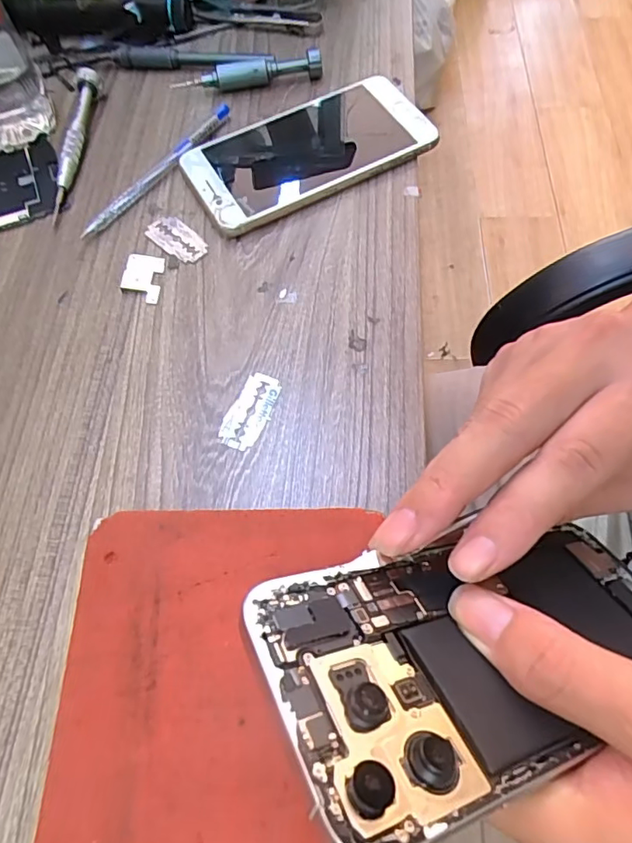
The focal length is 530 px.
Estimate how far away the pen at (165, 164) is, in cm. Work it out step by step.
Opposite edges: (81, 239), (229, 108)
Physical span across the view ≈ 12.7 cm
Span in the image = √((229 − 81)² + (239 − 108)²) = 198 px
Depth = focal length × physical span ÷ span in the image = 530 × 12.7 ÷ 198 = 34.0 cm
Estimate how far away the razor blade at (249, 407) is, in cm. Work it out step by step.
Opposite edges: (272, 377), (229, 448)
Physical span across the view ≈ 4.2 cm
Span in the image = √((272 − 229)² + (448 − 377)²) = 83 px
Depth = focal length × physical span ÷ span in the image = 530 × 4.2 ÷ 83 = 26.8 cm
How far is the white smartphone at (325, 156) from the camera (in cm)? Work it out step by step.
Opposite edges: (197, 200), (415, 105)
Physical span across the view ≈ 15.3 cm
Span in the image = √((415 − 197)² + (200 − 105)²) = 238 px
Depth = focal length × physical span ÷ span in the image = 530 × 15.3 ÷ 238 = 34.1 cm
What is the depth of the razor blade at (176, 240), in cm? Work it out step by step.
Opposite edges: (153, 221), (201, 259)
Physical span across the view ≈ 3.7 cm
Span in the image = √((201 − 153)² + (259 − 221)²) = 61 px
Depth = focal length × physical span ÷ span in the image = 530 × 3.7 ÷ 61 = 32.1 cm
